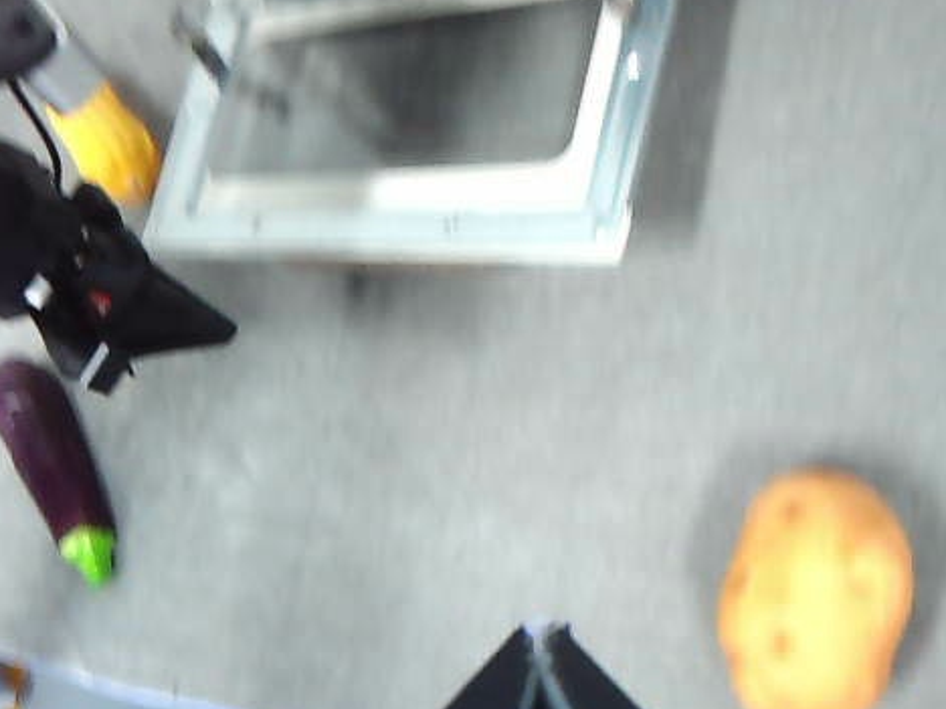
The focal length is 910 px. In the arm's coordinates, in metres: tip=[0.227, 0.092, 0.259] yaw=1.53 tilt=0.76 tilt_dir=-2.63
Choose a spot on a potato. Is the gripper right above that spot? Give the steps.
Potato: pixel (819, 594)
Going straight down, the gripper lands at: (810, 689)
Error right in the picture ≈ 0.006 m
Error up in the picture ≈ 0.031 m
Picture right, in the arm's axes = (cos(yaw), sin(yaw)) = (cos(1.53), sin(1.53)) = (0.041, 0.999)
Picture up, in the arm's axes = (-sin(yaw), cos(yaw)) = (-0.999, 0.041)
Move = error right · picture right + error up · picture up = 0.006 · (0.041, 0.999) + 0.031 · (-0.999, 0.041) = (-0.031, 0.007) m
Goal = tip + move = (0.227, 0.092) + (-0.031, 0.007) = (0.196, 0.099) m
Distance to move = √((-0.031)² + 0.007²) = 0.032 m
Lined up (within 0.02 m)? 0.032 ≥ 0.02, so no
